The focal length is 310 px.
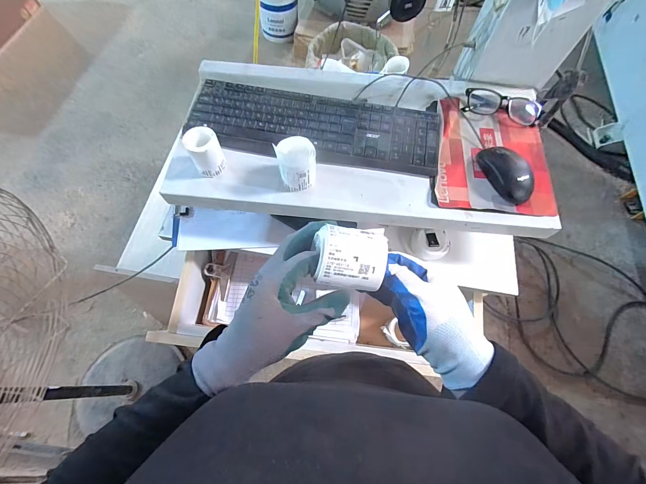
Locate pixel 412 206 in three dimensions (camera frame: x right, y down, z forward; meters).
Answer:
(0.141, -0.057, 0.486)

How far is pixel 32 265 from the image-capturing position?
25.94 inches

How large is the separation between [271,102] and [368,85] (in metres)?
0.188

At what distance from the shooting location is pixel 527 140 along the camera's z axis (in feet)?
1.770

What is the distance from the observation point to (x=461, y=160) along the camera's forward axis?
52.0 cm

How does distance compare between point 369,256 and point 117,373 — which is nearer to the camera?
point 369,256

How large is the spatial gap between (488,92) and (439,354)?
0.492 meters

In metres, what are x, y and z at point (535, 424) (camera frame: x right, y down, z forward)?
(0.190, 0.162, 0.273)

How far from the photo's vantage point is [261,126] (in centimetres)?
51.9

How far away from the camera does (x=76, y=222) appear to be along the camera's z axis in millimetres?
1590

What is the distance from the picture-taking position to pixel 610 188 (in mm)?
1749

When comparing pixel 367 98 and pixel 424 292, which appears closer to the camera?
pixel 424 292

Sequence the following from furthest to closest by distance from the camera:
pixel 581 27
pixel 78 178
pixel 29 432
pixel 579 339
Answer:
pixel 78 178, pixel 579 339, pixel 29 432, pixel 581 27

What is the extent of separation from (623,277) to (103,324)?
258.2cm

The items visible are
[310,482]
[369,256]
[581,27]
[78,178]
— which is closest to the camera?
[310,482]

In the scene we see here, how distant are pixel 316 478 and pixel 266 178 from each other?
0.412 metres

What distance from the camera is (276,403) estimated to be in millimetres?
236

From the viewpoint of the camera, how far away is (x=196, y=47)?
2140 millimetres

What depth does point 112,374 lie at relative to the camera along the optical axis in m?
1.276

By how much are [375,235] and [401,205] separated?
19.6cm

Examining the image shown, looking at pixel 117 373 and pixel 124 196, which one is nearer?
pixel 117 373

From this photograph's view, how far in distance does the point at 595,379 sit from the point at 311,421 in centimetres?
178.6

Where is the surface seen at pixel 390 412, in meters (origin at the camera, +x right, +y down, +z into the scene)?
(0.052, 0.130, 0.234)
